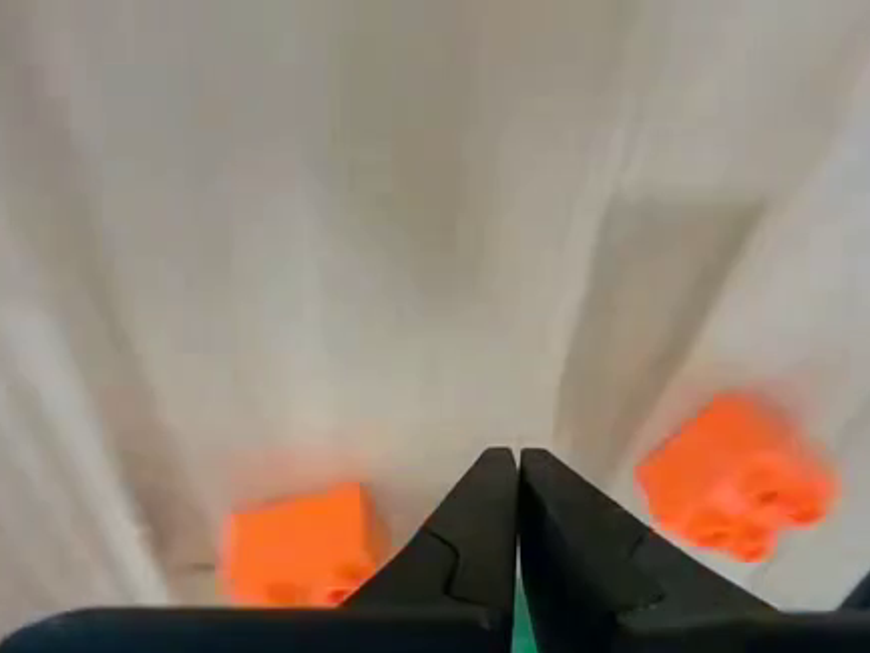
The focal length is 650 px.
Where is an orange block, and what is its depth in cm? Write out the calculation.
Position in the image: (734, 479)
Opposite edges: (684, 426), (778, 534)
Size in the image = √((778 - 684)² + (534 - 426)²) = 143 px
Physical size ≈ 3.1 cm
Distance from the camera = focal length × physical size / size in the image = 650 × 3.1 / 143 = 14.1 cm
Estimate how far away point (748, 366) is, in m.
0.147
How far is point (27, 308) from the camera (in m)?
0.108
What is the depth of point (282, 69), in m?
0.090
